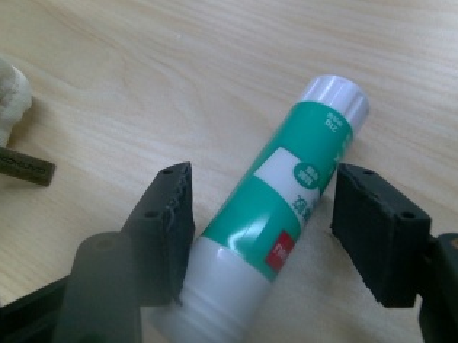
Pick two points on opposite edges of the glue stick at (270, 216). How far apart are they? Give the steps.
Real size ≈ 2.1 cm
Edges: (231, 194), (299, 233)
Apparent size = √((299 - 231)² + (233 - 194)²) = 78 px
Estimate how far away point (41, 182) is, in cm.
12.1
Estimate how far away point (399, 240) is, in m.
0.067
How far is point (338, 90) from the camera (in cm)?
10.9
